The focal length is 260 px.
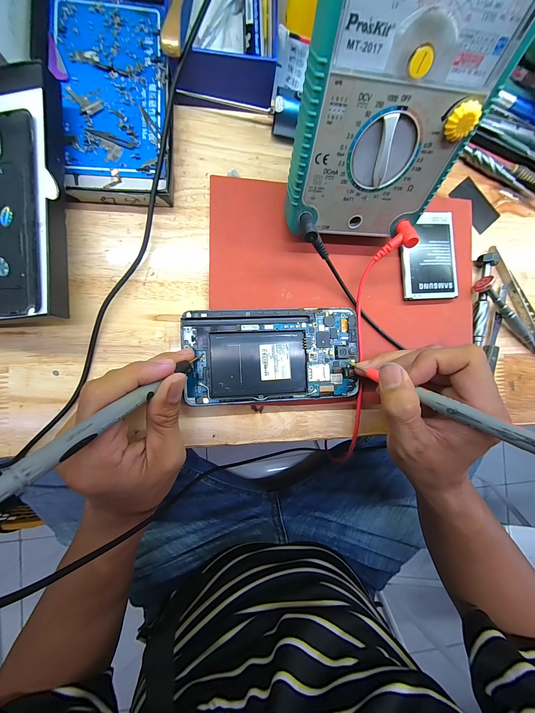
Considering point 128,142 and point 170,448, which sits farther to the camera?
point 128,142

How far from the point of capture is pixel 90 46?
0.683 ft

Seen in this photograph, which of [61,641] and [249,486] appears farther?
[249,486]

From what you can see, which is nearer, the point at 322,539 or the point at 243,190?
the point at 243,190

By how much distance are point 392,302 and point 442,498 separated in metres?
0.167

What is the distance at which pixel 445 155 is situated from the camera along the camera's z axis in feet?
0.542

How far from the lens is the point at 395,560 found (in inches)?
15.70

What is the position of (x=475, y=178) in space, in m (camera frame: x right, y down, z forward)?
(0.209, -0.178, 0.257)

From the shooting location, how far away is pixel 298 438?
231 mm

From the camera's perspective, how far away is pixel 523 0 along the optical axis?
0.118 m

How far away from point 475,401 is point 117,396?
20.7cm

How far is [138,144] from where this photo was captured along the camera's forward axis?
0.209 m

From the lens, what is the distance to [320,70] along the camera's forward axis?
0.130 m

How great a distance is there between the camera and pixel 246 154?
0.753ft

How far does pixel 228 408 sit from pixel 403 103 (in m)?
0.231

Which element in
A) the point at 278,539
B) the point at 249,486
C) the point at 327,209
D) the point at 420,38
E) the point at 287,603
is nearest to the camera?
the point at 420,38

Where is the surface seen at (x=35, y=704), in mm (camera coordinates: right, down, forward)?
(-188, 282, 208)

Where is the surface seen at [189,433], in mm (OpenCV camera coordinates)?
(-67, 66, 219)

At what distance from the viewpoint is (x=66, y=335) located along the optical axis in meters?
0.207

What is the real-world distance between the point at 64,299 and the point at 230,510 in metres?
0.356

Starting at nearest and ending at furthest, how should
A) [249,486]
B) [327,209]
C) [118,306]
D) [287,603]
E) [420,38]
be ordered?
[420,38] < [327,209] < [118,306] < [287,603] < [249,486]

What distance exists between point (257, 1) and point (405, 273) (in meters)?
0.261

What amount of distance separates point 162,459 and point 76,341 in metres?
0.125
